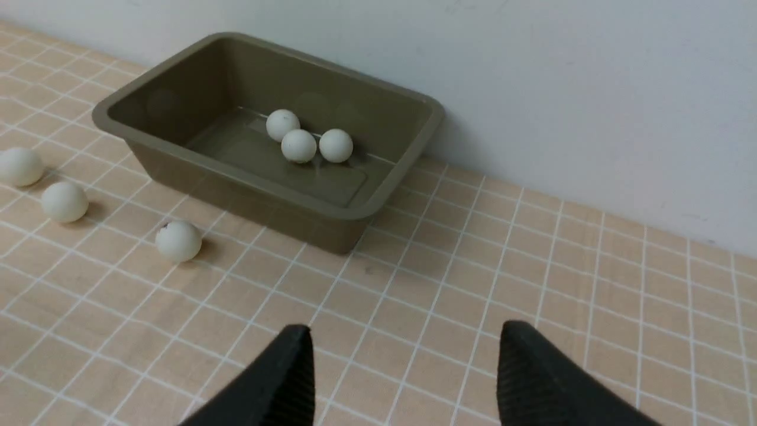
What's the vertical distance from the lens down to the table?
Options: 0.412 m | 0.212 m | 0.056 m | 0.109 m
0.412 m
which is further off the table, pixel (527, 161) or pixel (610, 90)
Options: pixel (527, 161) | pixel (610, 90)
pixel (610, 90)
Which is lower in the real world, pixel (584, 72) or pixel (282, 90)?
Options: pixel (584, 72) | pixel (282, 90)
pixel (282, 90)
